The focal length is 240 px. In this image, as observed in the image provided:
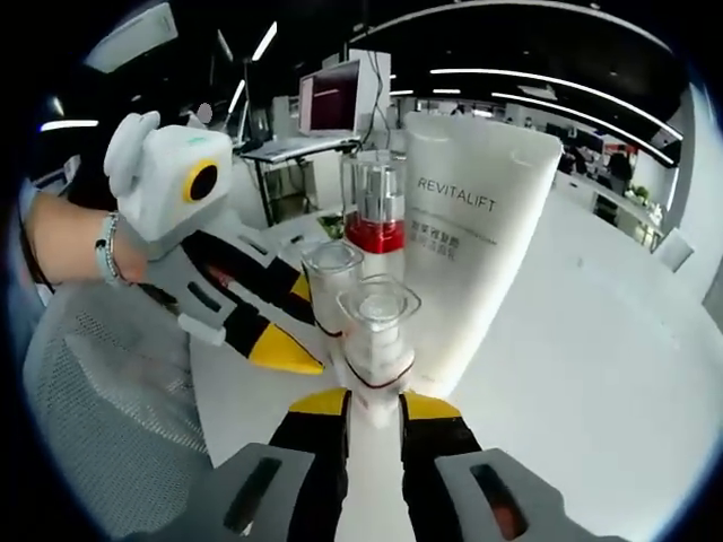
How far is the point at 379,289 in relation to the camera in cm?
9.3

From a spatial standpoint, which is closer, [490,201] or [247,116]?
[490,201]

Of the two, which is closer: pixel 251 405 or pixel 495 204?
pixel 495 204

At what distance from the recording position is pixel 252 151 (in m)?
0.595

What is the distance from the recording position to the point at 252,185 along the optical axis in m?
1.376

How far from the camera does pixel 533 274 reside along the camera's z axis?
0.307 meters

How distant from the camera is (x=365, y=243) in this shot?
125mm

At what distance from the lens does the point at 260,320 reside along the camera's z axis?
13.3cm

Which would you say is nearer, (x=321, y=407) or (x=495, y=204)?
(x=495, y=204)

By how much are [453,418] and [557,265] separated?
0.385 meters

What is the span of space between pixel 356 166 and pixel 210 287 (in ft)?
0.364

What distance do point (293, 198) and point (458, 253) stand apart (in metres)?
2.790

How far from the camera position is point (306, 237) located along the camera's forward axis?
0.388 m

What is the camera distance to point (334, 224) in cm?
42.4

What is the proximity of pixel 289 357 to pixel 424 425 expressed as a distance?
0.298 ft

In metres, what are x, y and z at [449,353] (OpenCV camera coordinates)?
(0.034, 0.034, 0.106)

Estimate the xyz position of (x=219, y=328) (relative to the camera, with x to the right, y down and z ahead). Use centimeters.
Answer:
(-9.0, 2.6, 11.4)
